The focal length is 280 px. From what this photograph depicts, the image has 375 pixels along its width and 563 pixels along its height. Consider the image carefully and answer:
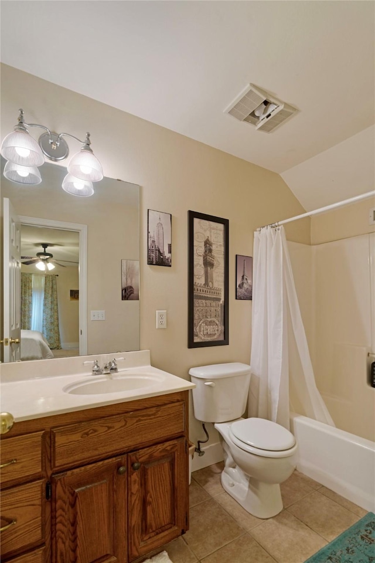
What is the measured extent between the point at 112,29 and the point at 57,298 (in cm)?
133

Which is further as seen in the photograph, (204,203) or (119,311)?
(204,203)

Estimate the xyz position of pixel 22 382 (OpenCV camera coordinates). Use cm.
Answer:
(-80, 49, 134)

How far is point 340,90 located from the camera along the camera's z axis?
1.63 m

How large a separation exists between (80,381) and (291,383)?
167 centimetres

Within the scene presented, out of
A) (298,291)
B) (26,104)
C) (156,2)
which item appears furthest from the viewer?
(298,291)

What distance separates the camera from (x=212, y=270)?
2125 mm

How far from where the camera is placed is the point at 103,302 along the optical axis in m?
1.66

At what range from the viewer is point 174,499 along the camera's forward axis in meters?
1.28

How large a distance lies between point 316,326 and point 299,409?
2.85ft

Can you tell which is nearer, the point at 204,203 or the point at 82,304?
the point at 82,304

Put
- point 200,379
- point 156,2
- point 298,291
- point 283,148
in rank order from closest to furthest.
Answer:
point 156,2, point 200,379, point 283,148, point 298,291

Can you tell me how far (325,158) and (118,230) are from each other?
183 centimetres

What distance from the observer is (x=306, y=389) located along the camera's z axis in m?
2.10

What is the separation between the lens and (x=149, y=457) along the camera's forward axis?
47.5 inches

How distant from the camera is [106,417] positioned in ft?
3.62

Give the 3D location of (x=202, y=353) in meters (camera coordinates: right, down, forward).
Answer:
(0.11, 0.53, 2.04)

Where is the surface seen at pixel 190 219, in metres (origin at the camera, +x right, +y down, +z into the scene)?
(0.02, -0.45, 2.01)

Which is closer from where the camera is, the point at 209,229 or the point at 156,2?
the point at 156,2

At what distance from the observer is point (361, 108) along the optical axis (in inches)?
69.6

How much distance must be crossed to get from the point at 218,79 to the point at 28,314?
65.1 inches

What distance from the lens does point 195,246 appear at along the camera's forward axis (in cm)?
204

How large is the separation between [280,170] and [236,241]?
34.6 inches
